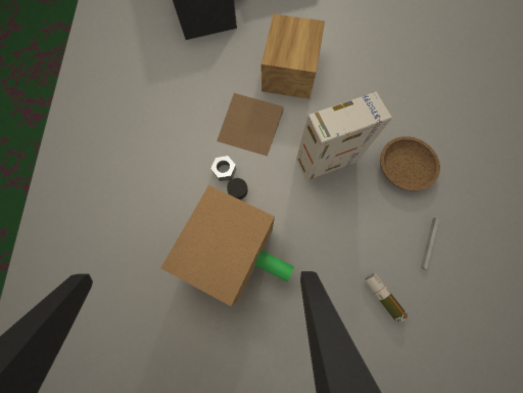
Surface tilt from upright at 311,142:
0 deg
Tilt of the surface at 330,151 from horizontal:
90 deg
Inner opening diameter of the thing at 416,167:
0.062 meters
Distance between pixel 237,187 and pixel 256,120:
0.096 meters
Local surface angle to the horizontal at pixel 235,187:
0 deg
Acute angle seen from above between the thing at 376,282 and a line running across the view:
55 deg
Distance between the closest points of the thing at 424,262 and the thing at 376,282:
0.047 meters
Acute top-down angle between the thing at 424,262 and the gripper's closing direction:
66 deg
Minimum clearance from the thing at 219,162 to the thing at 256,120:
0.020 meters
